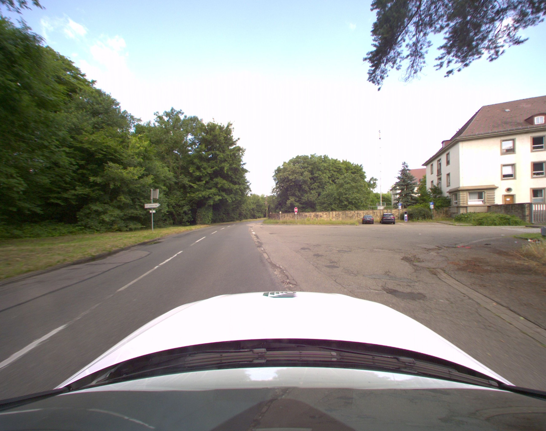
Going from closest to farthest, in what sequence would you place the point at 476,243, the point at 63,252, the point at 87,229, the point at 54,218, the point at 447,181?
1. the point at 63,252
2. the point at 476,243
3. the point at 87,229
4. the point at 54,218
5. the point at 447,181

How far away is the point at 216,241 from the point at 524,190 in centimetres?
4071

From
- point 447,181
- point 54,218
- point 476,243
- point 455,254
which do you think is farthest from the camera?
point 447,181

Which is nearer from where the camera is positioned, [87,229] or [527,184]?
[87,229]

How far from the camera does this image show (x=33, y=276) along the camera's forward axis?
5.68 meters

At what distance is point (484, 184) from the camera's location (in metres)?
29.3

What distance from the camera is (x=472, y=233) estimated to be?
14.5 m

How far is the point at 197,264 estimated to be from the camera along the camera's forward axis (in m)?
6.35

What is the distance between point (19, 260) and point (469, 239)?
20.8 metres

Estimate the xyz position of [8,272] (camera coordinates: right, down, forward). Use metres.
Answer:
(-7.30, 1.56, 5.55)

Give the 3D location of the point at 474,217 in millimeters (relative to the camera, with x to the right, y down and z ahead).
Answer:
(24503, 405, 25302)

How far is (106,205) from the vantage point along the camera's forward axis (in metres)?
20.4

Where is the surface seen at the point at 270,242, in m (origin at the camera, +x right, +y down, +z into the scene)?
(-0.31, 1.51, 11.00)

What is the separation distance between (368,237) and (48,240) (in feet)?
74.0

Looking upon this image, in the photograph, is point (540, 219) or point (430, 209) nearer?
point (540, 219)

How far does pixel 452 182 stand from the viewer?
109 feet

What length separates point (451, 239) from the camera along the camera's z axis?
12.5 metres

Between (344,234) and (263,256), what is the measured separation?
956 cm

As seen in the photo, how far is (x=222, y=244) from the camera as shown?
1038 cm

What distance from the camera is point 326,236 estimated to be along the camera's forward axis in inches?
539

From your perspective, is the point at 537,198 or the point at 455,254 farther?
the point at 537,198

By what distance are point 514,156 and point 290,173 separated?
134ft

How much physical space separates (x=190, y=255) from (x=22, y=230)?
19.0 m
